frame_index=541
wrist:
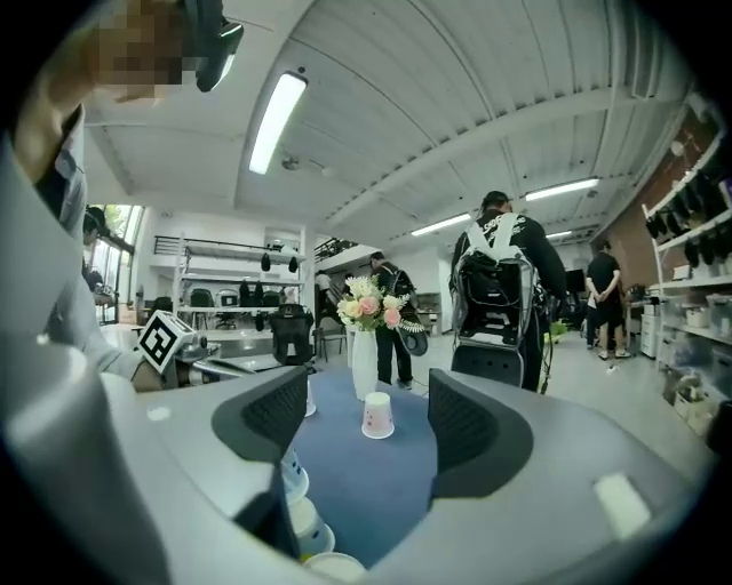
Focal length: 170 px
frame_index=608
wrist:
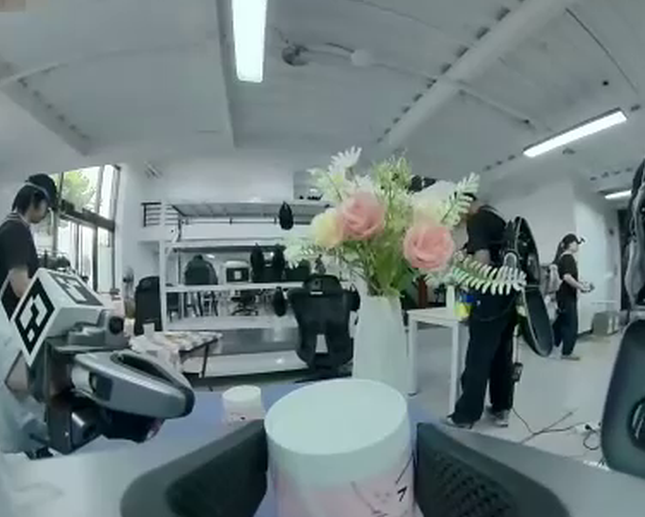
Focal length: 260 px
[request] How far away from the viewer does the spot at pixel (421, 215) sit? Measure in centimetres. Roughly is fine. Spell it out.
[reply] twenty-two centimetres
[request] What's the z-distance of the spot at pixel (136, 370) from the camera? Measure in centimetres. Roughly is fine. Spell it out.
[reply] nineteen centimetres
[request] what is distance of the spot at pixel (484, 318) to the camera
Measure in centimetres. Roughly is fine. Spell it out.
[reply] one hundred thirty-eight centimetres
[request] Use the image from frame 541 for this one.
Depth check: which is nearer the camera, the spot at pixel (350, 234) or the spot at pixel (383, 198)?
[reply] the spot at pixel (383, 198)
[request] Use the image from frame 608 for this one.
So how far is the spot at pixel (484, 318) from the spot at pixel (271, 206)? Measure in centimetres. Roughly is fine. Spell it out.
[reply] two hundred twenty-nine centimetres
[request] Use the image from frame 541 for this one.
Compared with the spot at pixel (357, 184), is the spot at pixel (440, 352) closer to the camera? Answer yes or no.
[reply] no
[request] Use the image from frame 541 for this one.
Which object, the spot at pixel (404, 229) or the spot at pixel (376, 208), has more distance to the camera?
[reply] the spot at pixel (404, 229)
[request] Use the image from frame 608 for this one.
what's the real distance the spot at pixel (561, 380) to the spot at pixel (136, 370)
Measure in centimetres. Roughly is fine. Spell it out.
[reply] three hundred twelve centimetres
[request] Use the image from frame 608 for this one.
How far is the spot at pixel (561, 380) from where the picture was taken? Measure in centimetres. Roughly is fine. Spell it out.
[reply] one hundred seventy-five centimetres
